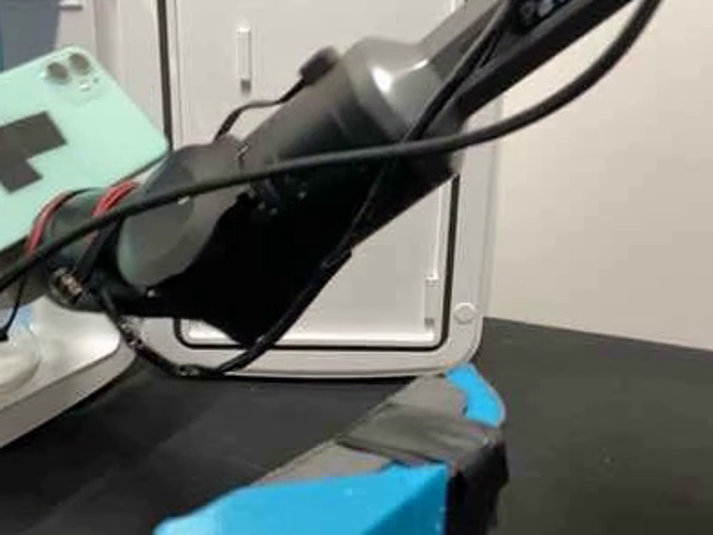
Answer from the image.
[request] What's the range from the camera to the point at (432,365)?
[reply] 613 mm.
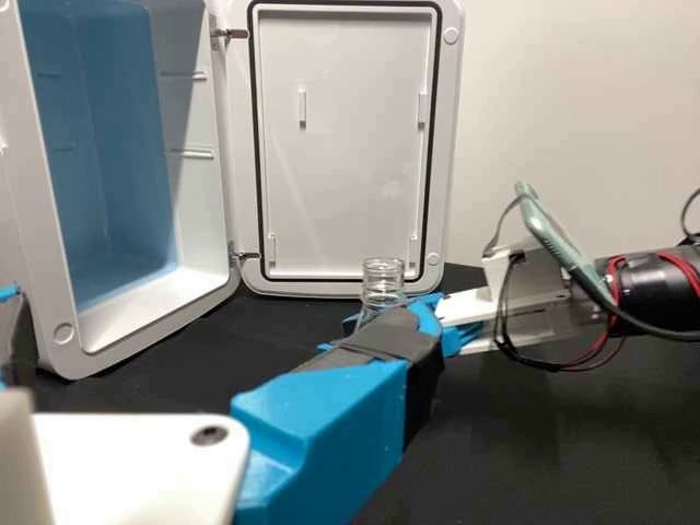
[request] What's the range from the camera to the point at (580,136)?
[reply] 663 mm.
